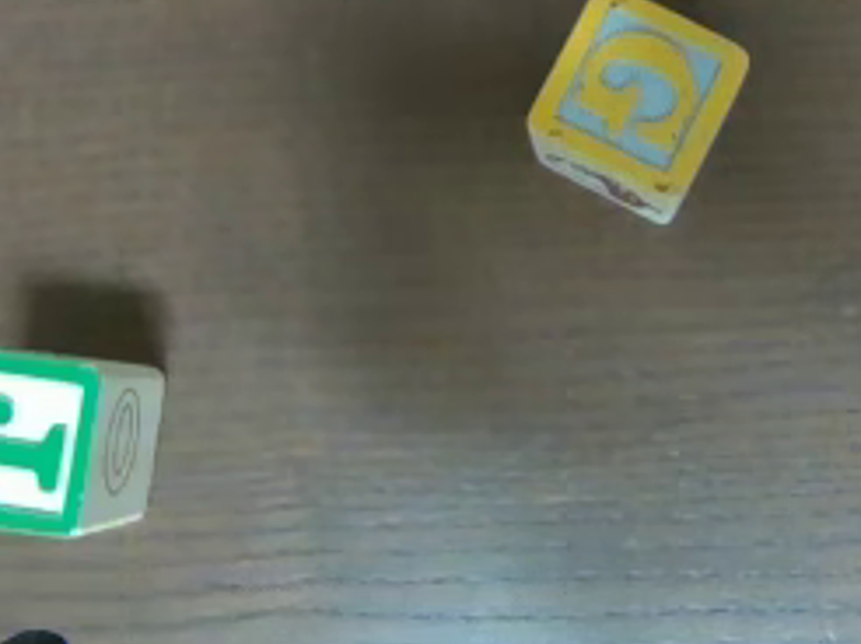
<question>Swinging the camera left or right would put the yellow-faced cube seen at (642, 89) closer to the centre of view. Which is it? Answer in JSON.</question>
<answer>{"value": "right"}</answer>
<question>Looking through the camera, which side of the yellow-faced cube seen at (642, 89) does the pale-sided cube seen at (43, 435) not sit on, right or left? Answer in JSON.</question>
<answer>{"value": "right"}</answer>
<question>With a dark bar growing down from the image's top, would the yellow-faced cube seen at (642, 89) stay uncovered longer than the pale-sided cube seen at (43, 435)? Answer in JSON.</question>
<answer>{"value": "no"}</answer>
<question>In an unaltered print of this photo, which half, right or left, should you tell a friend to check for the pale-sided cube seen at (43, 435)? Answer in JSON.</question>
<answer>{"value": "left"}</answer>
